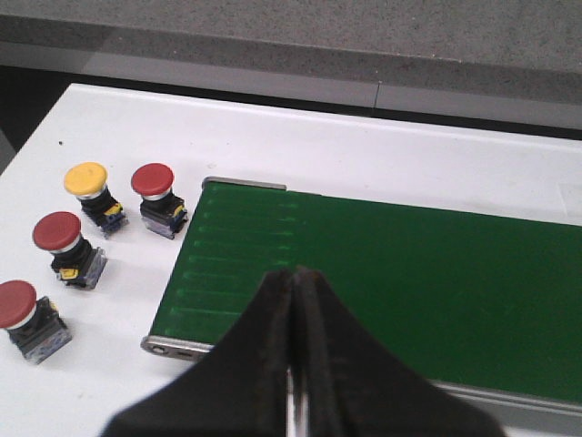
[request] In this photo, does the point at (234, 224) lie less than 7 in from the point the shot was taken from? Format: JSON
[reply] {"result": false}
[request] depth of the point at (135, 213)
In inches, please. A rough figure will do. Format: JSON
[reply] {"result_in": 19}
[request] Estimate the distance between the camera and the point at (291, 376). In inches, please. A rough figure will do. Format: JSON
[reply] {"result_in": 4}
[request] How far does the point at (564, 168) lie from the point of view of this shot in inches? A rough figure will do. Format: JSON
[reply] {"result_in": 20}
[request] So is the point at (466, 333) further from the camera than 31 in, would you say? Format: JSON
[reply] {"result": false}
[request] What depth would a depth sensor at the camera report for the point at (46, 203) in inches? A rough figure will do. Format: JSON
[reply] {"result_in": 19}
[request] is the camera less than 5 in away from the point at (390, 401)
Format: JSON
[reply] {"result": true}
